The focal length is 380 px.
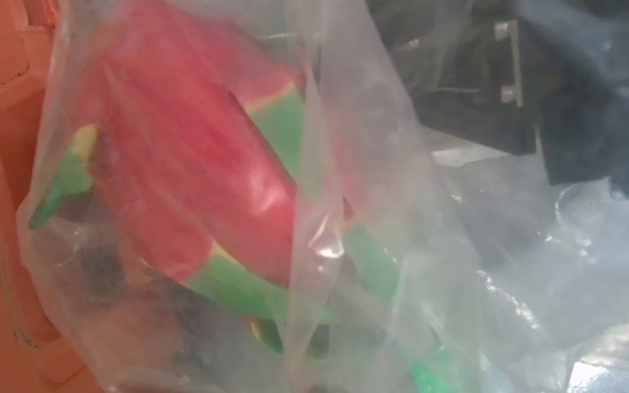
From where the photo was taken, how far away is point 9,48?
167 mm

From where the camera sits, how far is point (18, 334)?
0.162 m

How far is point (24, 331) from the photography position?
16.0 centimetres

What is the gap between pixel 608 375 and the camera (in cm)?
16.0

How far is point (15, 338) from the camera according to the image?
0.163 meters

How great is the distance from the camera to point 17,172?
16.7 centimetres

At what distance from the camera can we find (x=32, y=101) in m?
0.165
